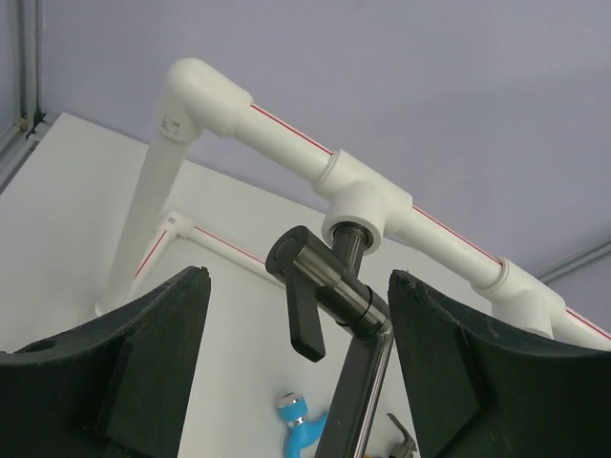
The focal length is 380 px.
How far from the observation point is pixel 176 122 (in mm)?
233

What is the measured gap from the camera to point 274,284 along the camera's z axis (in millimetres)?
658

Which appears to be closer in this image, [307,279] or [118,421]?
[118,421]

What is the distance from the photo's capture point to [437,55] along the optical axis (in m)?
0.56

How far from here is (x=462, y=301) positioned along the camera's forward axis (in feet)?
2.99

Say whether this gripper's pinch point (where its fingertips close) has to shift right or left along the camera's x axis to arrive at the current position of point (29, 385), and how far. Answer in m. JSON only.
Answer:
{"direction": "left", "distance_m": 0.036}

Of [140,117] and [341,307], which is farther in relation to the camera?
[140,117]

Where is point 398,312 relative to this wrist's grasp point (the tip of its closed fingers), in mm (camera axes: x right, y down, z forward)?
(36, 11, -15)

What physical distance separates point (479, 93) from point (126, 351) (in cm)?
65.8

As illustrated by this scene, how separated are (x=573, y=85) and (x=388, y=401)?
59.4 centimetres

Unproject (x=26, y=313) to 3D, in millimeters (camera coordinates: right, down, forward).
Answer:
(-338, 99, 447)

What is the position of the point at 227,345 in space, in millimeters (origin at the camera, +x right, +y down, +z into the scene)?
(-116, 169, 551)

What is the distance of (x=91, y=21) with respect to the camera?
0.53 m

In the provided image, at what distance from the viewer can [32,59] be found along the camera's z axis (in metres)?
0.55

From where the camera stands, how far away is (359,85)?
59.6cm

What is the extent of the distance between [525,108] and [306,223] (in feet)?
1.46

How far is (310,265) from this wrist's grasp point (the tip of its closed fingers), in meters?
0.04

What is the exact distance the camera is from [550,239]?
0.89 m

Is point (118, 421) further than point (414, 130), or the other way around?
point (414, 130)

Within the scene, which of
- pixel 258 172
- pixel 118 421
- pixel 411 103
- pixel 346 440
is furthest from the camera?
pixel 258 172

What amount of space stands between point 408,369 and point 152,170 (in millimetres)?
226

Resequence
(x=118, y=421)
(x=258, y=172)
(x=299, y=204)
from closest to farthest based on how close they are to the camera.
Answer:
(x=118, y=421)
(x=258, y=172)
(x=299, y=204)

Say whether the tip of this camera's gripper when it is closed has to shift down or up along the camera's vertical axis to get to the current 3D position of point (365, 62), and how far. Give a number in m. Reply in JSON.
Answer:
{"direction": "up", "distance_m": 0.274}

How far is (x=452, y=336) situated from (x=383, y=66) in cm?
56.4

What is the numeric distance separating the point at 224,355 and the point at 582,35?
685 millimetres

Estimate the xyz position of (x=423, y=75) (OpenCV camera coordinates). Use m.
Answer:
(0.182, -0.242, 0.580)

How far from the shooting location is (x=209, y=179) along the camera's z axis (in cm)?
72.3
